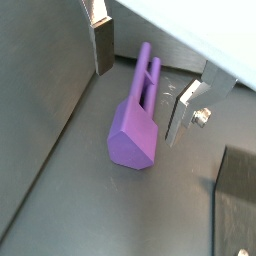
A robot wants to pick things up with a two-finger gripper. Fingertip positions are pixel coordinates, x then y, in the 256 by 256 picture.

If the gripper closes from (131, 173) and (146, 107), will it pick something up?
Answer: Yes

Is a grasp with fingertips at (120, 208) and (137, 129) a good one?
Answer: No

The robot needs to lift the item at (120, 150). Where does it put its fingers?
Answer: [[117, 173], [141, 104]]

